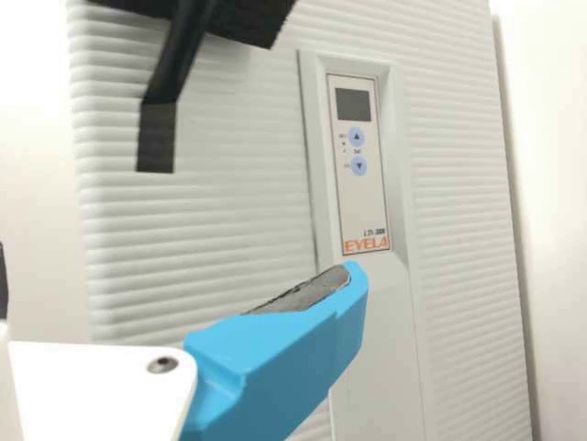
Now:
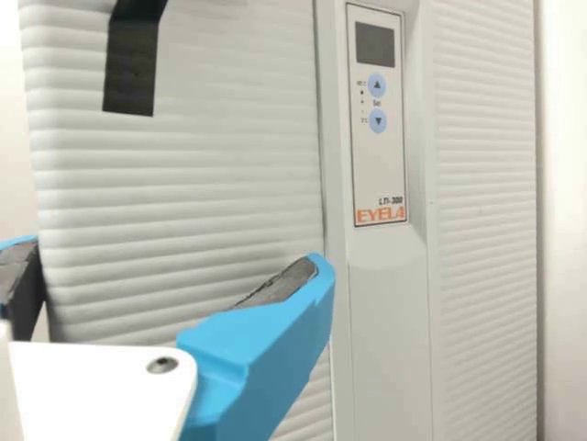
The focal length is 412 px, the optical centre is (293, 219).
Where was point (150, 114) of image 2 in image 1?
[172, 171]
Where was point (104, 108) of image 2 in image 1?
[136, 169]
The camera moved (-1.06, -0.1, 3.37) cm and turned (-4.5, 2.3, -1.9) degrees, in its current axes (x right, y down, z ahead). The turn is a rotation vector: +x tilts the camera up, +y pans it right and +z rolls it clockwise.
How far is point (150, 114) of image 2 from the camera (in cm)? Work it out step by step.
Match in image 1: (172, 171)
Lens distortion: small
Without the rotation = (172, 171) rotated by (4.5, -2.3, 1.9) degrees = (154, 133)
Disparity in y = 133 - 114 = 19 px
Pixels from centre = 133 - 219 = -86 px
Depth = (focal length * move down - pixels from centre * move ahead) / disparity = (412 * (-0.1) - (-86) * 3.37) / 19 = (-41.2 - (-289.82)) / 19 = 248.62 / 19 = 13.1 cm
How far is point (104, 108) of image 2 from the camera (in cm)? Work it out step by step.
Match in image 1: (136, 169)
Lens distortion: small
Without the rotation = (136, 169) rotated by (4.5, -2.3, 1.9) degrees = (117, 129)
Disparity in y = 129 - 108 = 21 px
Pixels from centre = 129 - 219 = -90 px
Depth = (focal length * move down - pixels from centre * move ahead) / disparity = (412 * (-0.1) - (-90) * 3.37) / 21 = (-41.2 - (-303.3)) / 21 = 262.1 / 21 = 12.5 cm
